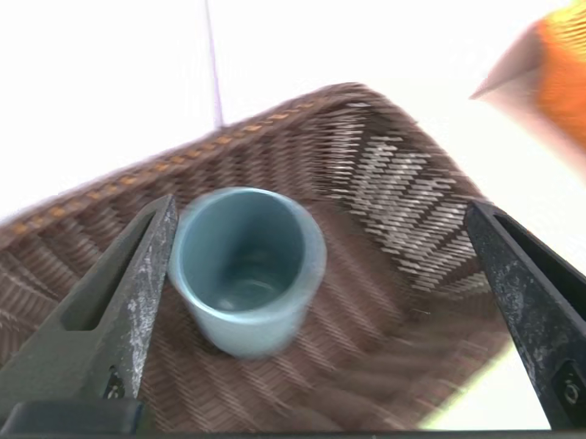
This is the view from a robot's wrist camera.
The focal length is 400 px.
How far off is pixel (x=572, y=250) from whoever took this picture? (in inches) 13.9 inches.
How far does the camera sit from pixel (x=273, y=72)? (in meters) 0.260 meters.
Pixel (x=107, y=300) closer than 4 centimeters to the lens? No.
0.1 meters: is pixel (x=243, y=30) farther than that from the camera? Yes.
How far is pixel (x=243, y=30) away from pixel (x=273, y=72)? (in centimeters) 3.9 centimeters.
